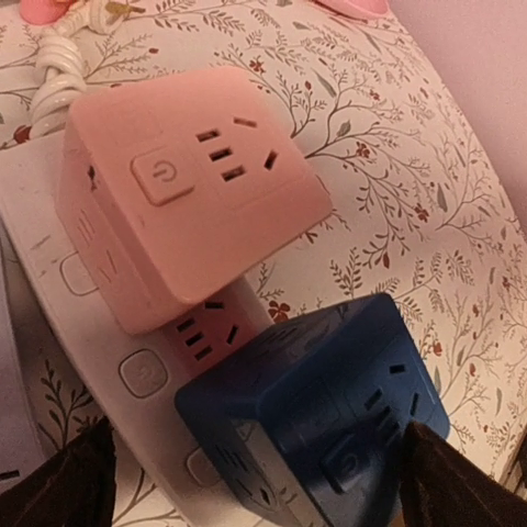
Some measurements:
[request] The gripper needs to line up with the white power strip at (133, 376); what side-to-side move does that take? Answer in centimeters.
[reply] left 4.3
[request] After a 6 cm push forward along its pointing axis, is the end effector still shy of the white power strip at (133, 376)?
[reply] nope
